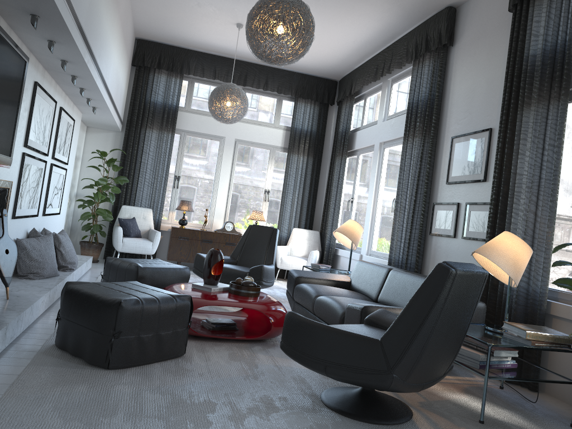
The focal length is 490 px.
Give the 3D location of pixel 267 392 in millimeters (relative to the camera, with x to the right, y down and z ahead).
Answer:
(-97, 1023, 2553)

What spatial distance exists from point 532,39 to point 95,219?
5.52m

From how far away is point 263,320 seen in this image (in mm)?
4160

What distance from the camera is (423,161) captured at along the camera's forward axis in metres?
5.11

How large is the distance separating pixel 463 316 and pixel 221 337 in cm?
174

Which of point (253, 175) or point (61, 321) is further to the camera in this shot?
point (253, 175)

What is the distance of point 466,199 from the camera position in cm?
445

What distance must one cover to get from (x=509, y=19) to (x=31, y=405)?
4384 mm

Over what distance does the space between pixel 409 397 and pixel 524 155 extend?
6.59ft

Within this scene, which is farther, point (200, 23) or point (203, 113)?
point (203, 113)

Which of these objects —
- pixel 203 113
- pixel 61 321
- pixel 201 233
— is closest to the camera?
pixel 61 321

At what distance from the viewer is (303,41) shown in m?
3.48

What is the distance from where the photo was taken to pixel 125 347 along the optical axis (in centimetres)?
264

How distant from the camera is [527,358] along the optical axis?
3.36 meters

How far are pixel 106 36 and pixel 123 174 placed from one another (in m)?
3.05

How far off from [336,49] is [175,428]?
18.5ft

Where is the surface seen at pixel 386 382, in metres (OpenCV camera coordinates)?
(0.44, 0.83, 2.19)

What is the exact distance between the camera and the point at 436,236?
15.9 feet

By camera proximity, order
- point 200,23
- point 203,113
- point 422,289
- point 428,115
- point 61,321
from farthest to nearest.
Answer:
point 203,113, point 200,23, point 428,115, point 61,321, point 422,289

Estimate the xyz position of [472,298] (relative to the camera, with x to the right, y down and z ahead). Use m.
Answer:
(0.87, 0.48, 2.30)

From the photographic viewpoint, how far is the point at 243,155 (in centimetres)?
785

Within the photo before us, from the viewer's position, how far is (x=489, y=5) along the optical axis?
4553 millimetres
